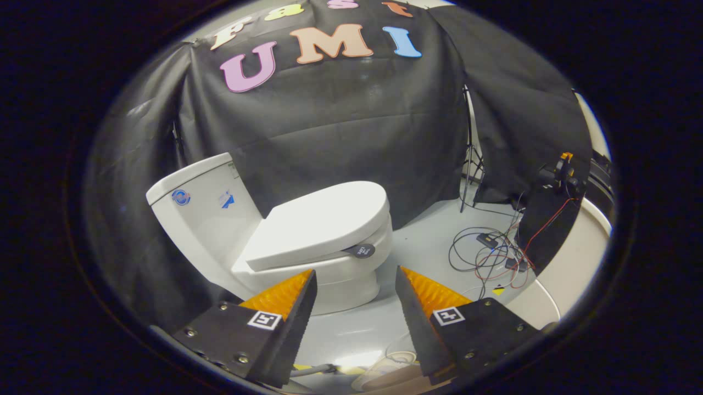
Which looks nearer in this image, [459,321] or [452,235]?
[459,321]

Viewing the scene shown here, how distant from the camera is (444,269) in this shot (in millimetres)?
684

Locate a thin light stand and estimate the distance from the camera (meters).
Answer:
(472,162), 1.073 meters

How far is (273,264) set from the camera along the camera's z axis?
13.06 inches

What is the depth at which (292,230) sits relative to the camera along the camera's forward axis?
39.2 cm

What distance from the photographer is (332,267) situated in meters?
0.350

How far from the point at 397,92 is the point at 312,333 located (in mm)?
1214

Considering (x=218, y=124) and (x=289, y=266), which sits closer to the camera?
(x=289, y=266)

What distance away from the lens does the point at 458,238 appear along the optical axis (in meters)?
0.842

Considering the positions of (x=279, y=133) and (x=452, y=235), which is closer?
(x=279, y=133)

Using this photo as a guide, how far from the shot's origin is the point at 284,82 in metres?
0.548

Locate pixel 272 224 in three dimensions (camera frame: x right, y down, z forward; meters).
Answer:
(-0.233, 0.063, 0.466)

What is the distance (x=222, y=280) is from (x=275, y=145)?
25.00 inches

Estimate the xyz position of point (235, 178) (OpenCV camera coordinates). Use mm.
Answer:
(-428, -107, 534)

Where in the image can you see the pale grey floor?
[423, 247]

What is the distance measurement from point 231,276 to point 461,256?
3.006 feet

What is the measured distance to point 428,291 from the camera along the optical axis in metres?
0.098

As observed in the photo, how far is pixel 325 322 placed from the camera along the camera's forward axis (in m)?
0.539

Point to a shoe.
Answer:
[384,370]

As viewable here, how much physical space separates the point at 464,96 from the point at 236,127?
1280mm
